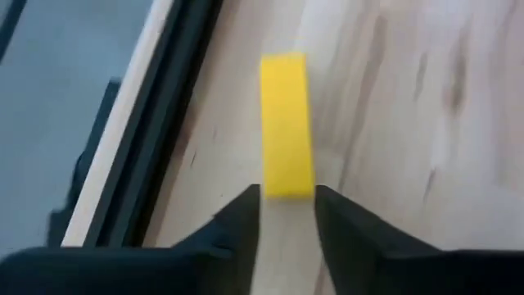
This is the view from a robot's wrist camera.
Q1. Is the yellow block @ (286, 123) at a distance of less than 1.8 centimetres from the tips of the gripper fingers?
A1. Nope.

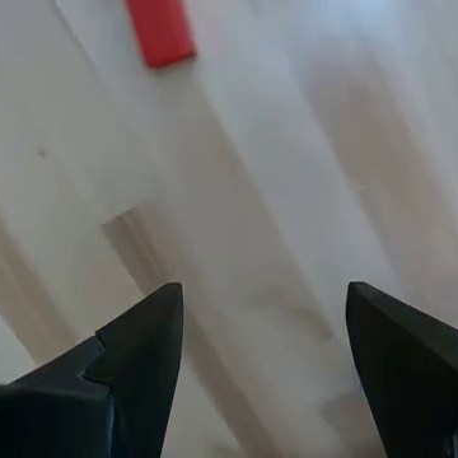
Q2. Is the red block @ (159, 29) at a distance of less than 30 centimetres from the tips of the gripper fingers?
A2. Yep.

